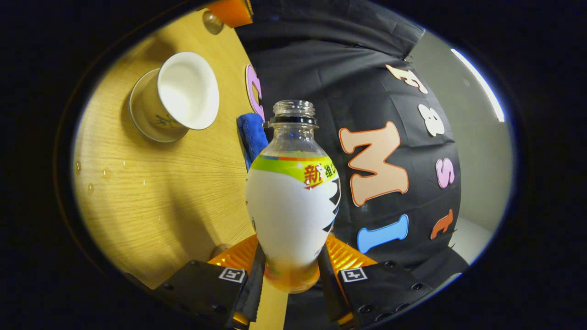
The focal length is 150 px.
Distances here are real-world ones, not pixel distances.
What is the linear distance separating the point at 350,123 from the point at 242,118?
0.467 meters

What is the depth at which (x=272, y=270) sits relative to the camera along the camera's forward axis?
3.80 inches

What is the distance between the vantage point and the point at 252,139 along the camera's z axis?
0.352 meters

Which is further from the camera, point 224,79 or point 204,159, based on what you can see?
point 224,79

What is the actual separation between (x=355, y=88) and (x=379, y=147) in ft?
1.274

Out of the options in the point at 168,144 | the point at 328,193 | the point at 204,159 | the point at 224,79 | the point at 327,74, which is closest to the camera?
the point at 328,193

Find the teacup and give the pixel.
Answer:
[176,96]

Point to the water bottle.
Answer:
(292, 197)

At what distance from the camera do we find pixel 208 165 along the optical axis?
206 mm

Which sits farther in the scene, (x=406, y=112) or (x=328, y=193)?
(x=406, y=112)

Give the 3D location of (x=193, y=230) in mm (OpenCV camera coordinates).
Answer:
(-128, 90, 140)

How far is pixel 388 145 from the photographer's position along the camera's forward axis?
0.550 meters

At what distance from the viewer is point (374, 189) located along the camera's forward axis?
521mm

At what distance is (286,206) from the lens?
7.2 centimetres

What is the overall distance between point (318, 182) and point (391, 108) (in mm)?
789

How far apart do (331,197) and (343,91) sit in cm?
76.0

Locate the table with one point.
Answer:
(160, 192)

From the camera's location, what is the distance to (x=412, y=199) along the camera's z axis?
49.2cm

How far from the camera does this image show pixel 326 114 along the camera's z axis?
2.043ft

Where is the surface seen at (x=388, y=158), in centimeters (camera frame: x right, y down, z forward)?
(40.5, -5.1, 54.2)
